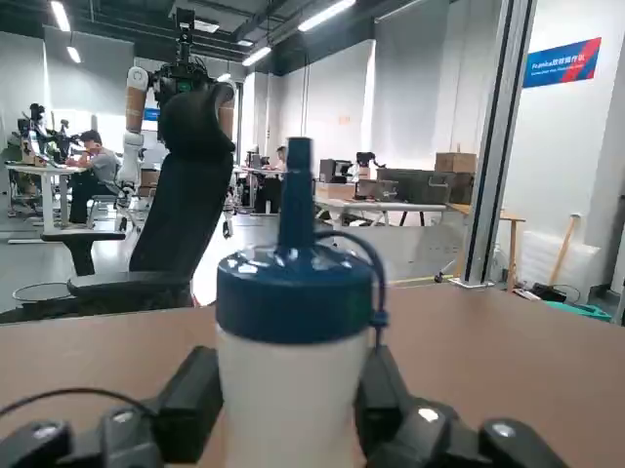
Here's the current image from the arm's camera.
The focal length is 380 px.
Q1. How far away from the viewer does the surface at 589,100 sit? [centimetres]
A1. 287.6

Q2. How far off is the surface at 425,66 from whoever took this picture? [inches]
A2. 193.0

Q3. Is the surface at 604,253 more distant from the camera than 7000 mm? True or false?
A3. false

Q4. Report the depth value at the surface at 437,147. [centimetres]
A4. 477.5

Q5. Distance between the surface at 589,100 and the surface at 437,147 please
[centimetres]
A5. 198.0

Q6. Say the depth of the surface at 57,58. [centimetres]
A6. 592.1

